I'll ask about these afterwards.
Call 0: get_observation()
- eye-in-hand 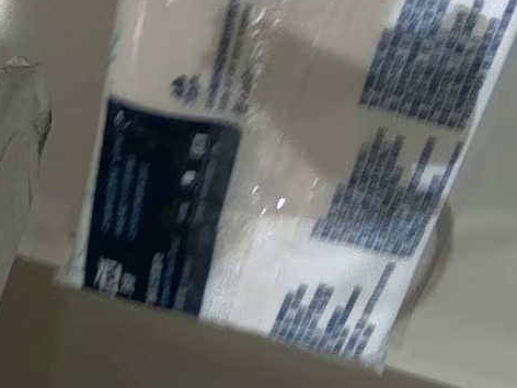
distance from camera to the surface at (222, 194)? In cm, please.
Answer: 21.5
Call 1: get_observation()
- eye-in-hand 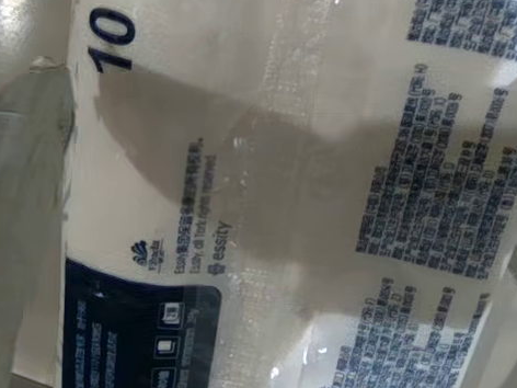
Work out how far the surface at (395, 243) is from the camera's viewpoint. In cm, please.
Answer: 17.8
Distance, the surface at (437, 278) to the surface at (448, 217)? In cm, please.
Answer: 1.8
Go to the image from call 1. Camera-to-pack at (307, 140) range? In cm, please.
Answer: 16.4
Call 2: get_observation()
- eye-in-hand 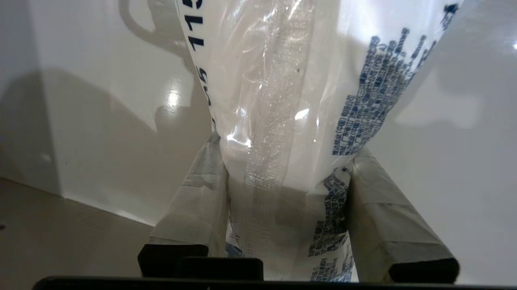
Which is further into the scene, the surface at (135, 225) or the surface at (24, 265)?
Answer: surface at (135, 225)
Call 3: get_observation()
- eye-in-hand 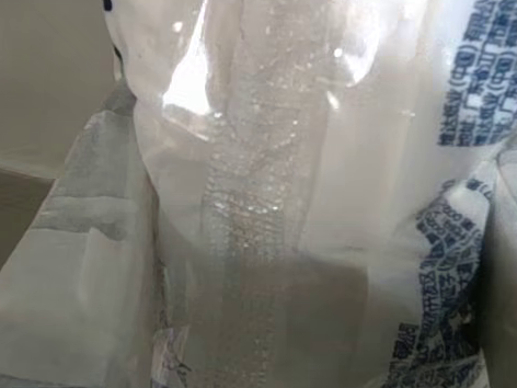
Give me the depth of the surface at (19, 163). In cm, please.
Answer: 39.4
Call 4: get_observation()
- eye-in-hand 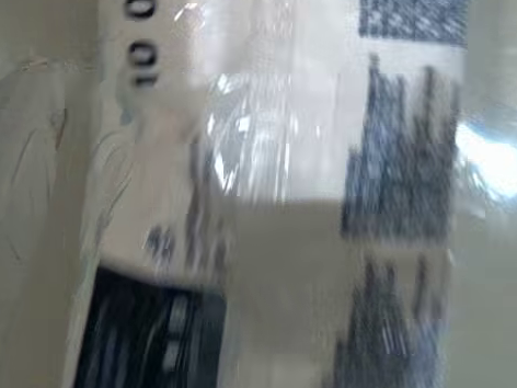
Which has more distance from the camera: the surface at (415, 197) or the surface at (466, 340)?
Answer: surface at (466, 340)
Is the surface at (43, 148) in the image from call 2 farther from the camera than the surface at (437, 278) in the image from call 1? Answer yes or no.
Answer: yes
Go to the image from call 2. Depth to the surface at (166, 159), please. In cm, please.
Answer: 20.1
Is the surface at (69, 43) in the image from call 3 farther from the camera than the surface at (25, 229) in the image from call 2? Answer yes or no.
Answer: yes
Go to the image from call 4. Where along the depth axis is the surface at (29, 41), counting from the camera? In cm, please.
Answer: 25.8
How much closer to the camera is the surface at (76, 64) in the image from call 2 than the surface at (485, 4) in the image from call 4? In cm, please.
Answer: 7.5
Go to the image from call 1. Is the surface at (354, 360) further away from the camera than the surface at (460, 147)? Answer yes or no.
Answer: yes
